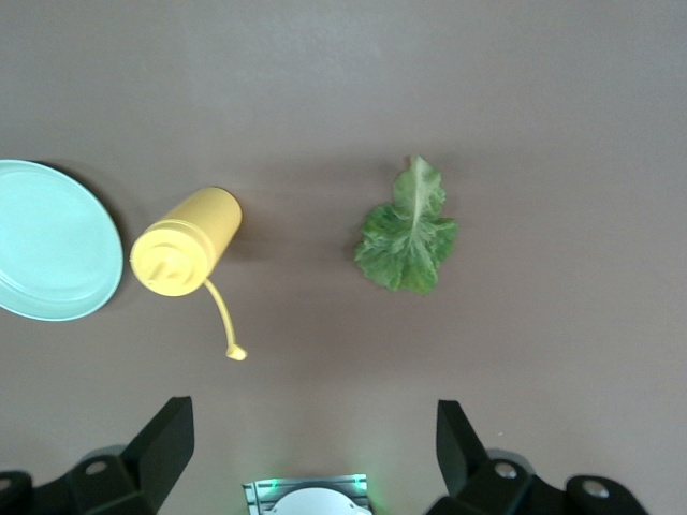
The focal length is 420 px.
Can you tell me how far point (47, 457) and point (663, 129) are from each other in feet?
3.14

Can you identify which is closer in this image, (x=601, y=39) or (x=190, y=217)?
(x=190, y=217)

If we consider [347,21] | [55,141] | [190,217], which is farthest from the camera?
[55,141]

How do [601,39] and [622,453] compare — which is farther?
[622,453]

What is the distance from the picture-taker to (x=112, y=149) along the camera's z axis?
1.534 ft

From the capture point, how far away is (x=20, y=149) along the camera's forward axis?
46.4cm

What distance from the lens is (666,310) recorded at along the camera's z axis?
56.7 cm

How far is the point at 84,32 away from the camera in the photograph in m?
0.42

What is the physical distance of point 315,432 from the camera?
63.1 centimetres

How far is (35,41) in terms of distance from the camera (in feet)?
1.40

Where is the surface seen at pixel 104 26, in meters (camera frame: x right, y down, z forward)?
(-0.247, -0.239, 0.421)

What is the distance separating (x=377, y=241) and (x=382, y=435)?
32.3cm

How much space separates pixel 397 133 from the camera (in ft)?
1.54

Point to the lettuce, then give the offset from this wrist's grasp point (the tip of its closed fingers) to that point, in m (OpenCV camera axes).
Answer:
(407, 234), offset (0.084, -0.090, 0.333)

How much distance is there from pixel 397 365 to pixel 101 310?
1.334ft

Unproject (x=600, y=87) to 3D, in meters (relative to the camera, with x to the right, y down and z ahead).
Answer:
(0.282, -0.191, 0.456)

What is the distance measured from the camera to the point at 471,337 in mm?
575

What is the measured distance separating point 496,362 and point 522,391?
0.07 m
